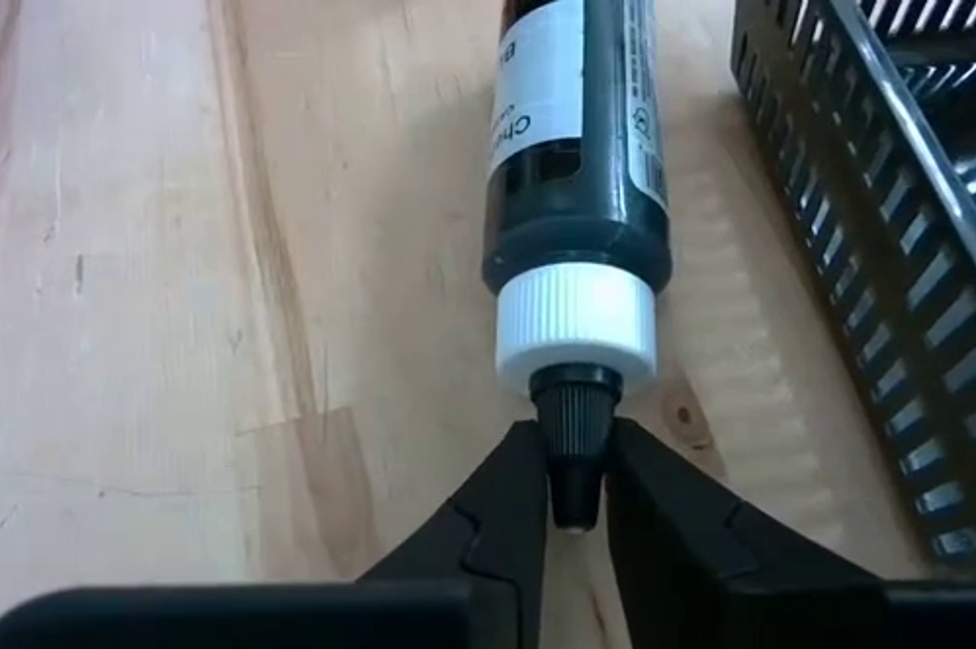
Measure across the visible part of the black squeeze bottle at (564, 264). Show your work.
Real size ≈ 3.3 cm
Edges: (484, 264), (669, 264)
Apparent size = 669 - 484 = 185 px
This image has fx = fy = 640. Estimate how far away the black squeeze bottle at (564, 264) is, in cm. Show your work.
Depth = focal length × real size / apparent size = 640 × 3.3 / 185 = 11.4 cm
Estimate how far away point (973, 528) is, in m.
0.10
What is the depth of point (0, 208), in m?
0.14
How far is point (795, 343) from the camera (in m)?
0.13
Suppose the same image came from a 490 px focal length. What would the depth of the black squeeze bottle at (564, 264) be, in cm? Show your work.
Depth = focal length × real size / apparent size = 490 × 3.3 / 185 = 8.7 cm
